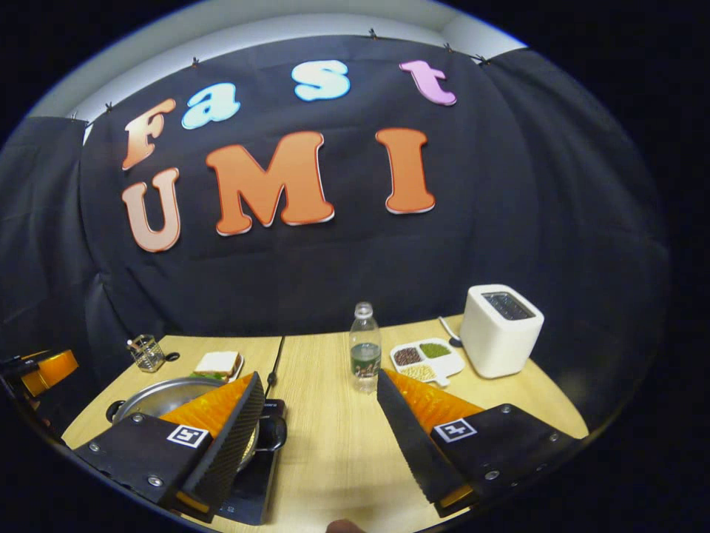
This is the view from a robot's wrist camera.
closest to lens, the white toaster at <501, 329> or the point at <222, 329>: the white toaster at <501, 329>
